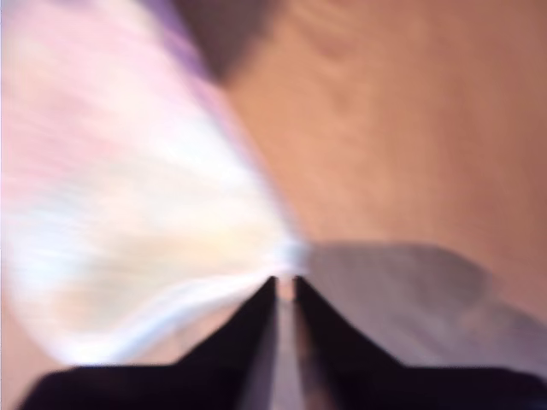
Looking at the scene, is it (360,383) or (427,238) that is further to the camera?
(427,238)

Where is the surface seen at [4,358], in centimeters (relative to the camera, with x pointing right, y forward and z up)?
(-13.4, 18.9, -7.4)

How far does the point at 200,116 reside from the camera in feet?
0.599

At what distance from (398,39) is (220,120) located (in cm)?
10.4

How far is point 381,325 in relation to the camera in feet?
0.644

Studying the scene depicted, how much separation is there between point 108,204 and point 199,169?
0.048 m

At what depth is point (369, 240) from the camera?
0.199m

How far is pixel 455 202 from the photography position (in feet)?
0.664

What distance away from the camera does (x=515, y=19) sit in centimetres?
21.1

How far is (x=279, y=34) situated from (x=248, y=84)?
0.031 m

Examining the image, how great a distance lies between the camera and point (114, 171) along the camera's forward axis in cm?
18.5

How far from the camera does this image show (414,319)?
19.7 cm

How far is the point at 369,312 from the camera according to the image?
0.197m

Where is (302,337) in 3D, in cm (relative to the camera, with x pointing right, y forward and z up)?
(0.6, 10.6, -3.6)

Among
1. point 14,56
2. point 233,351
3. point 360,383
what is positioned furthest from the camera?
point 14,56

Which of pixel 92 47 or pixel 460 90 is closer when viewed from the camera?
pixel 92 47

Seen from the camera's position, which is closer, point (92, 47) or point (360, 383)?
point (360, 383)

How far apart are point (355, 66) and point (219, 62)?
0.071m

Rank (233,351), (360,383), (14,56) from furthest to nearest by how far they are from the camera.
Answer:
(14,56) > (233,351) > (360,383)

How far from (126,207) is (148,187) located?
0.015 m

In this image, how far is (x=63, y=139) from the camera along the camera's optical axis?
182 mm

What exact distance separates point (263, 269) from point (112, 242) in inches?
2.95

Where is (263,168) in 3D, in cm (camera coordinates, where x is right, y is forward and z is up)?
(-0.8, 19.8, 2.0)
